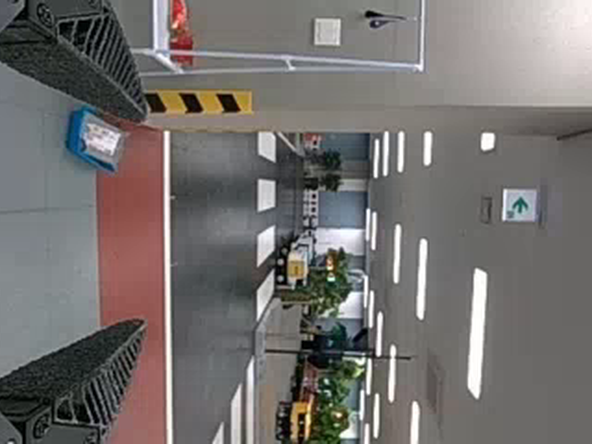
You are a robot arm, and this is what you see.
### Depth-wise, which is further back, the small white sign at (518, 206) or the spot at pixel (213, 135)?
The spot at pixel (213, 135) is the more distant one.

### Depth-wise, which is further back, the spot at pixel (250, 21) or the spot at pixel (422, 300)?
The spot at pixel (422, 300) is the more distant one.

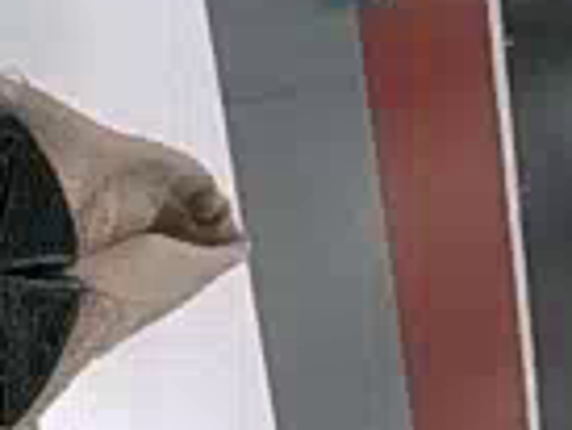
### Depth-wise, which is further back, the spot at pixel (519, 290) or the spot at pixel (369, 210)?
The spot at pixel (519, 290) is the more distant one.

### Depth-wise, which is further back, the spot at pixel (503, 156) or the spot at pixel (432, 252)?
The spot at pixel (503, 156) is the more distant one.

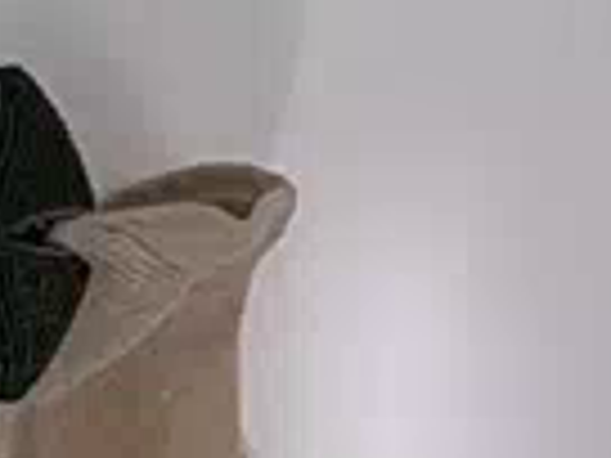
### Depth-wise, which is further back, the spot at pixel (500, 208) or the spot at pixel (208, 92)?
The spot at pixel (500, 208) is the more distant one.

